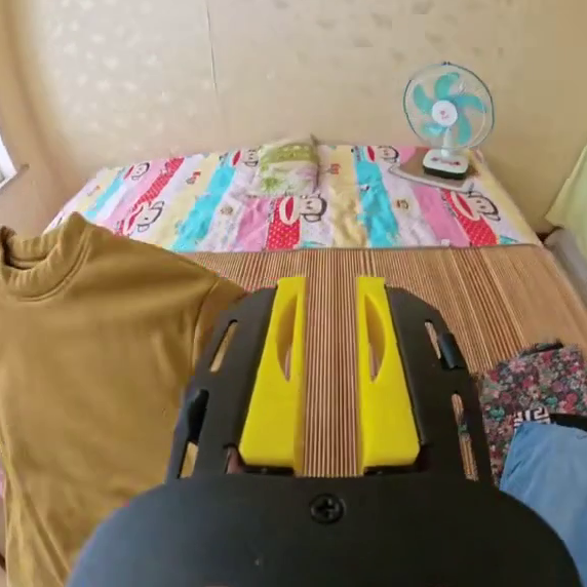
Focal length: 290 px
distance from camera to pixel (226, 123): 137.6 centimetres.
lens-to-pixel (476, 173) distance: 112.3 centimetres.
lens-to-pixel (323, 84) distance: 117.9 centimetres.
